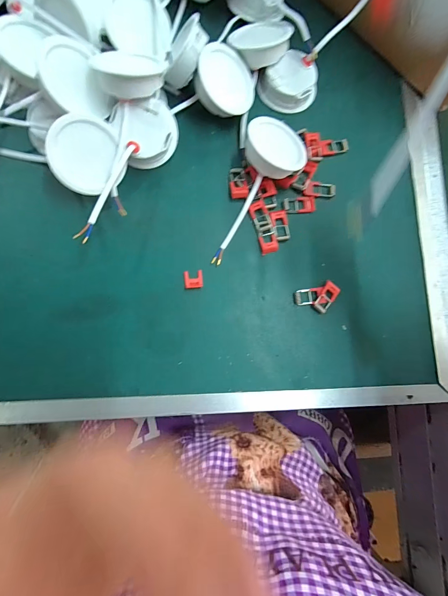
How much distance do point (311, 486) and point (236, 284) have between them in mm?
240

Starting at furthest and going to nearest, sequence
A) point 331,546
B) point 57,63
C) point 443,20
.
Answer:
1. point 443,20
2. point 57,63
3. point 331,546

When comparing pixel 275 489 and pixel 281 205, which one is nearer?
pixel 275 489

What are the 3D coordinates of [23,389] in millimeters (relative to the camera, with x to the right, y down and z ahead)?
(-197, 90, 298)

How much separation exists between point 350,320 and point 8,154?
0.417m

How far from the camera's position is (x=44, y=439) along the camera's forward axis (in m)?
1.007

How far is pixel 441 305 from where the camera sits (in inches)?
14.25

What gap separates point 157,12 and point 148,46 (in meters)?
0.035

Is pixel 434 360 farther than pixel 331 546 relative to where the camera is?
Yes

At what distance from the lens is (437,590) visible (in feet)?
1.250

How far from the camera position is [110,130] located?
11.98 inches

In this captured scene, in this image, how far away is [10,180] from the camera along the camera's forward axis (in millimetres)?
324

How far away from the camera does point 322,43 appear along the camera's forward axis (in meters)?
0.343

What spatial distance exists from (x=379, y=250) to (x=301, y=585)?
0.324 meters

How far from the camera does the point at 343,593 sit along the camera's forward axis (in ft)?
0.611

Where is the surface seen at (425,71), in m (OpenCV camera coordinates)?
(0.250, -0.281, 0.376)

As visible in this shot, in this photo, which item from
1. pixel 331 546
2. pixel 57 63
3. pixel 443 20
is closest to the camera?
pixel 331 546

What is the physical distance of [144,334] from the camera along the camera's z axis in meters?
0.317

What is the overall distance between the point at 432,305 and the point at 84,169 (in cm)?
41.5

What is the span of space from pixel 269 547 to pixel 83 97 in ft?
1.385

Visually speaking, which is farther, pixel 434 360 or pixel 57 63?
pixel 434 360

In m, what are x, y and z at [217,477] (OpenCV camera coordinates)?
(-0.007, 0.192, 0.323)

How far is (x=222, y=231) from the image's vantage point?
0.340 m
